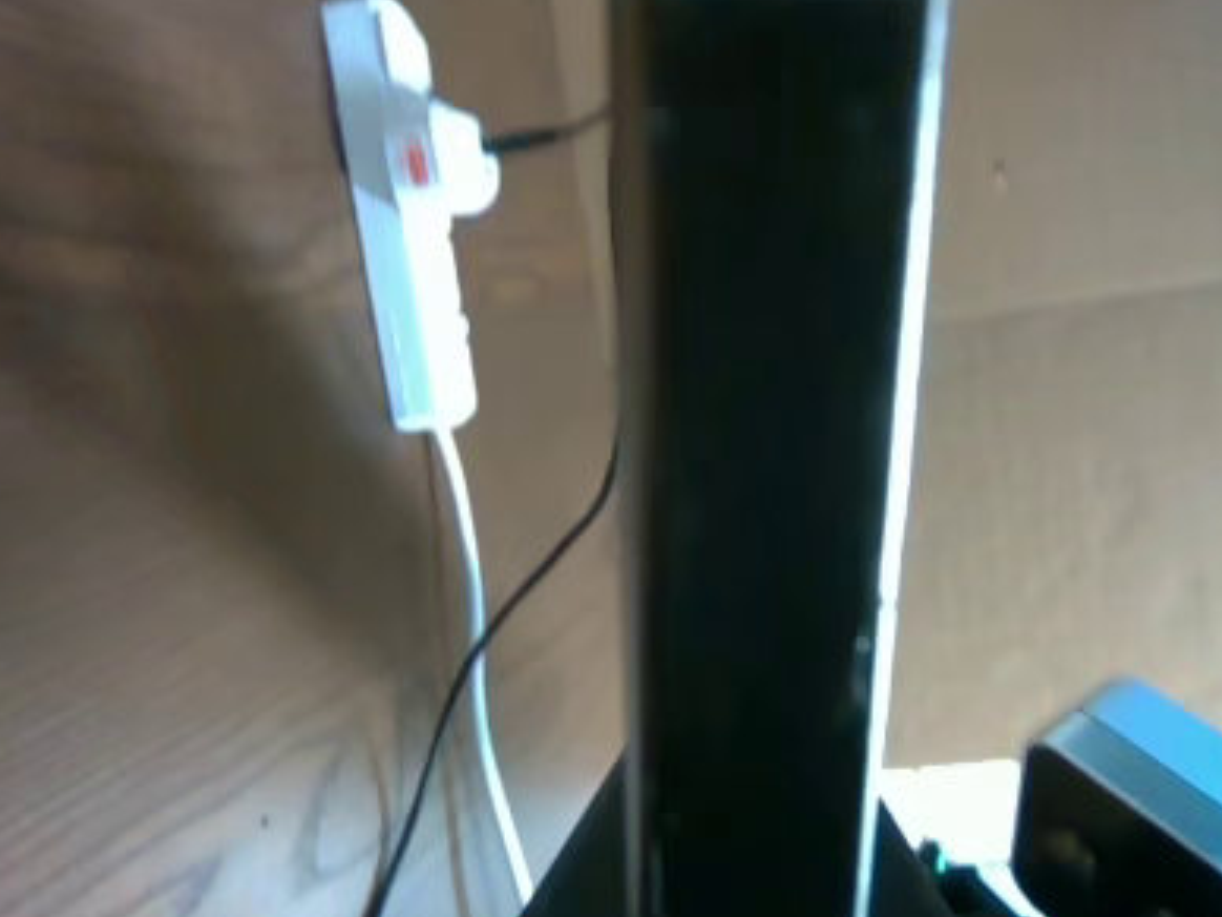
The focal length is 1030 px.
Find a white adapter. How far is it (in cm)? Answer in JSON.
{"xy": [411, 140], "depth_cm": 48.4}
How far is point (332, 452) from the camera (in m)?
0.447
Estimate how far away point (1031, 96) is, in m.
0.879
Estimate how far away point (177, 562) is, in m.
0.337
